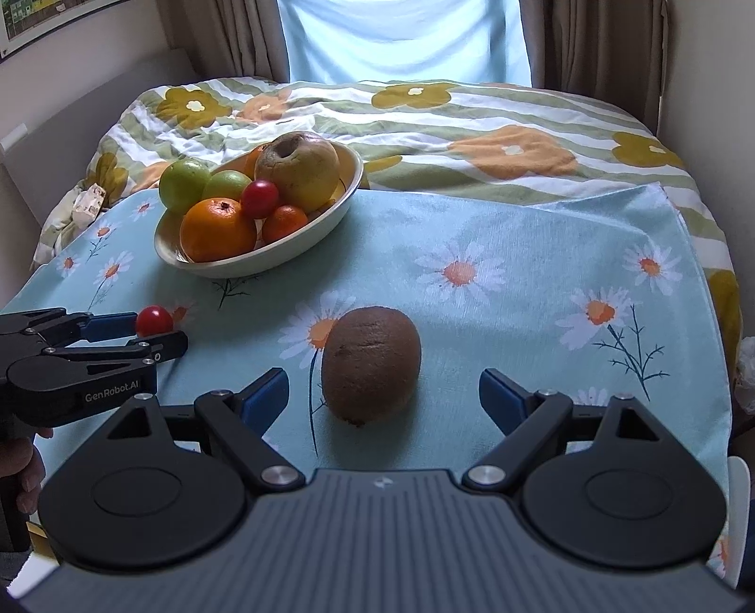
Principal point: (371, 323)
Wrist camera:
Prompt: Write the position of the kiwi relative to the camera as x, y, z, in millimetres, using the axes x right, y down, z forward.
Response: (-4, 28, 161)

